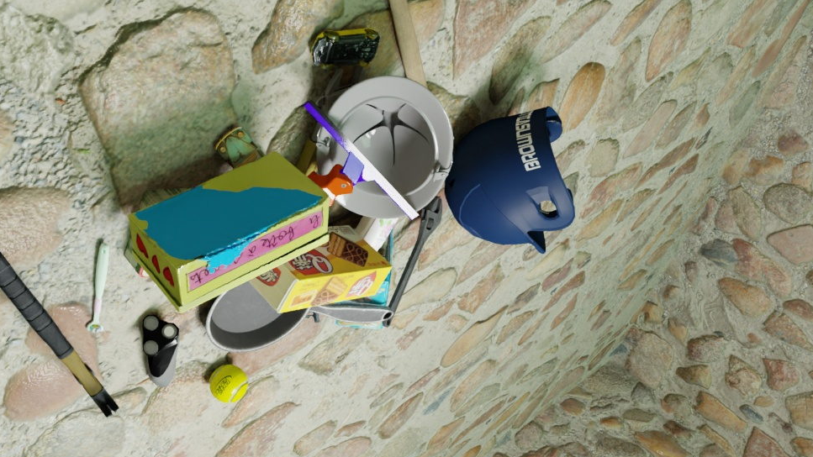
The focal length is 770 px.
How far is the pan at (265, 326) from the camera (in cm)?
127.4
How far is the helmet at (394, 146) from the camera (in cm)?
107.3
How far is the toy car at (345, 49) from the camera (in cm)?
100.4
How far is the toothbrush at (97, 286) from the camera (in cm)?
100.6
